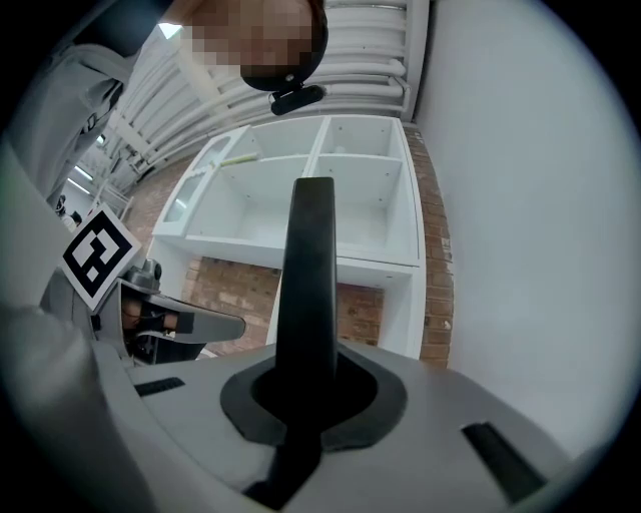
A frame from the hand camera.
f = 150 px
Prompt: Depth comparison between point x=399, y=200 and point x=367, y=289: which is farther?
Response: point x=367, y=289

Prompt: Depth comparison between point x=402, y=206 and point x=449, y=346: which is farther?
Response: point x=449, y=346

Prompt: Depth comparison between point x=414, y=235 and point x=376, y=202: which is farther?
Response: point x=376, y=202

